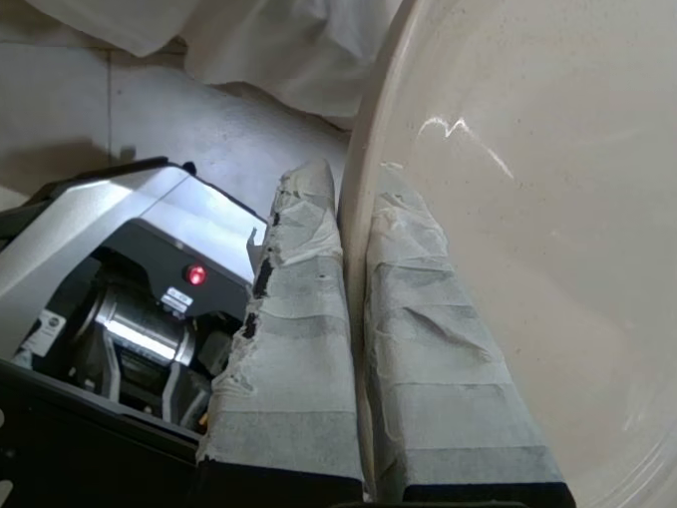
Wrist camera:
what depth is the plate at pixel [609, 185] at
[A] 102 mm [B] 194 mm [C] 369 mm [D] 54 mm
B
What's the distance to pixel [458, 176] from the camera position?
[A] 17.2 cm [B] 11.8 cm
A
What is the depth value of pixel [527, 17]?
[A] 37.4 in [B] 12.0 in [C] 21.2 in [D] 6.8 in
D
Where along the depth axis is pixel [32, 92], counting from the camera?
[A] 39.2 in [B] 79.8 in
A
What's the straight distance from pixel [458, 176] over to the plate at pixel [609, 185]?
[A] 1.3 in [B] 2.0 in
B
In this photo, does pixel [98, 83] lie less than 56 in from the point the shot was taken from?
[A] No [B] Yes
B
